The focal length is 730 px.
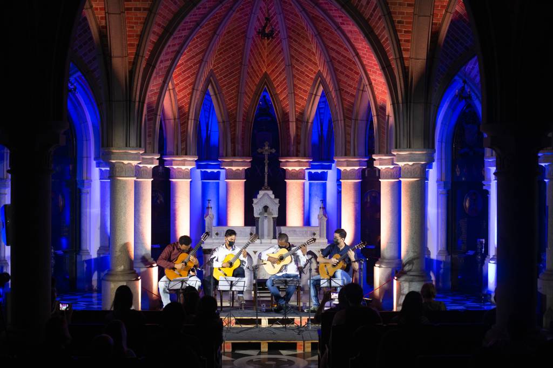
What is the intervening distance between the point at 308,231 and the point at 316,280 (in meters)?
2.50

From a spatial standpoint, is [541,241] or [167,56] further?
[541,241]

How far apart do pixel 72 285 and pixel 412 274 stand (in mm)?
9366

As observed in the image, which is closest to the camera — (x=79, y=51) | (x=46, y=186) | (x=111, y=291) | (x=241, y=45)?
(x=46, y=186)

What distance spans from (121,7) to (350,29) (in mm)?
4814

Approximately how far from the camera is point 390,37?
11.6 meters

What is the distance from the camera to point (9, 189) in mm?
16609

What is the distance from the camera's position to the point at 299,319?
41.4 feet

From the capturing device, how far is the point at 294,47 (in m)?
16.8

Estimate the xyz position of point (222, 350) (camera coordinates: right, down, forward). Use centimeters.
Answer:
(-79, 245, 1072)

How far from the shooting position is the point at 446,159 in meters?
18.5

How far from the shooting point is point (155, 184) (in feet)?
67.4

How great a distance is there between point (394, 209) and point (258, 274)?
2932mm

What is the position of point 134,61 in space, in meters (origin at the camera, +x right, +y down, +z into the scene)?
(-2.27, -1.96, 11.71)

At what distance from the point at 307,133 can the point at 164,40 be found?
6.12 meters

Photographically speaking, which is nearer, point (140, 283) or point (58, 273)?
point (140, 283)

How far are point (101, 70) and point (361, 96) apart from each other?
6.69 metres

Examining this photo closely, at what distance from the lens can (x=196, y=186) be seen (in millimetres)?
19531

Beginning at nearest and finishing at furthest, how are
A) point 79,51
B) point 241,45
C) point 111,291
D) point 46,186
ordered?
point 46,186
point 111,291
point 79,51
point 241,45

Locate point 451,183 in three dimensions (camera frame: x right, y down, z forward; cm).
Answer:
(444, -2, 1853)

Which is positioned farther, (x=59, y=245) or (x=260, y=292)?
(x=59, y=245)

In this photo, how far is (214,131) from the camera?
64.3 feet

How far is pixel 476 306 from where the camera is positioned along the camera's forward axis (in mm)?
15117
